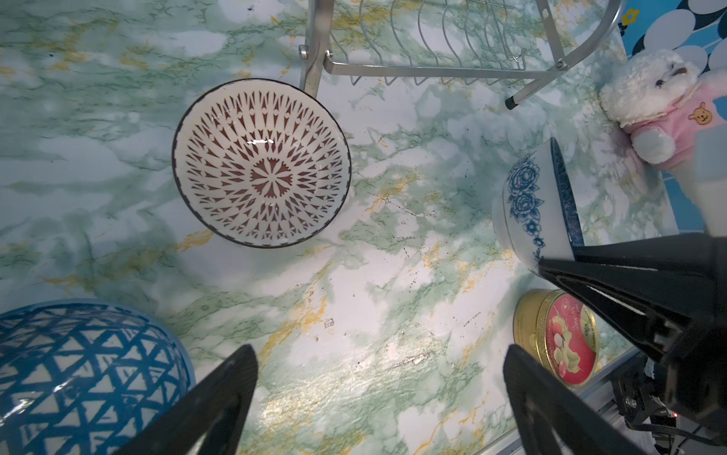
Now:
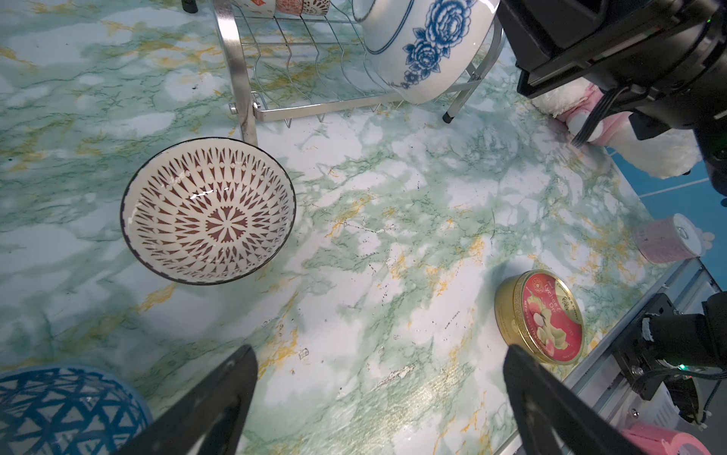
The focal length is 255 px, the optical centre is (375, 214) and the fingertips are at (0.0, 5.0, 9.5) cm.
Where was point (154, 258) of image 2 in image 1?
[202, 207]
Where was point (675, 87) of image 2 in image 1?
out of view
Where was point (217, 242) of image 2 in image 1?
[261, 195]
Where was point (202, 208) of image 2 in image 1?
[249, 155]
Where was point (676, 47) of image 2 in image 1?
out of view
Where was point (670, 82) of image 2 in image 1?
out of view
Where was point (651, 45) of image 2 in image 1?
out of view
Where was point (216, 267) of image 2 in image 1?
[258, 223]
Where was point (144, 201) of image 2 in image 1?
[195, 140]
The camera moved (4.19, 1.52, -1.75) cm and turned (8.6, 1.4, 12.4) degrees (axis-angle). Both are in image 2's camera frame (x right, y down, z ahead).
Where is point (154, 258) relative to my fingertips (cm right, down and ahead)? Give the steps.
Same point in image 1: (202, 207)
Lens distortion: small
With the camera's turn undone = (202, 207) rotated by (-8.6, -1.4, -12.4) degrees = (196, 285)
Disparity in x = 196 - 154 = 42 px
Pixels from centre = 196 - 375 = -179 px
Depth = (focal length × move right - pixels from centre × move ahead) / disparity = (255 × 4.19 - (-179) × (-1.75)) / 42 = (1068.45 - 313.25) / 42 = 755.2 / 42 = 18.0 cm
Right of the camera = (x - centre x) × depth / focal length = (154 - 375) × 18.0 / 255 = -15.6 cm
Down from the camera = (y - centre y) × depth / focal length = (258 - 214) × 18.0 / 255 = 3.1 cm
From the fingertips = (right, down, depth) - fingertips = (-15.6, 3.1, 18.0) - (0.0, 5.0, 9.5) = (-15.6, -1.9, 8.5) cm
Between the fingers? no
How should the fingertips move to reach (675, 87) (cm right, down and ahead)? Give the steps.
Same point in image 1: out of view, so can't triangulate
Depth by eye ≈ 15.2 cm
Right of the camera ≈ 18.1 cm
Down from the camera ≈ -7.1 cm
From the fingertips = (right, down, depth) - fingertips = (18.1, -7.1, 15.2) - (0.0, 5.0, 9.5) = (18.1, -12.1, 5.7) cm
Between the fingers? no
